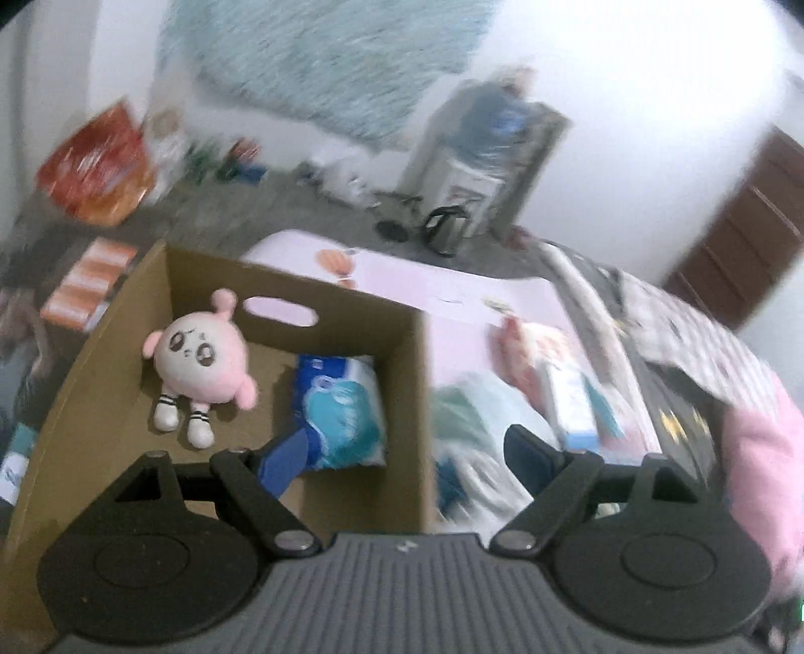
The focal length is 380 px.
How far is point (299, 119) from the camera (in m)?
1.443
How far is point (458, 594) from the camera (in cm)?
4.6
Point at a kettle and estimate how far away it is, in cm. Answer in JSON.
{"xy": [445, 228], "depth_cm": 156.1}
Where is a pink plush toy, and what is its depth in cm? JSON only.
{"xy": [199, 355], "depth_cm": 30.7}
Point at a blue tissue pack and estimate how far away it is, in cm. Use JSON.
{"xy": [336, 391], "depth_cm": 36.1}
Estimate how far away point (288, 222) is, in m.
1.385
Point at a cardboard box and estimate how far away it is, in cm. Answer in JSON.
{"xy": [99, 427], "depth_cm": 24.2}
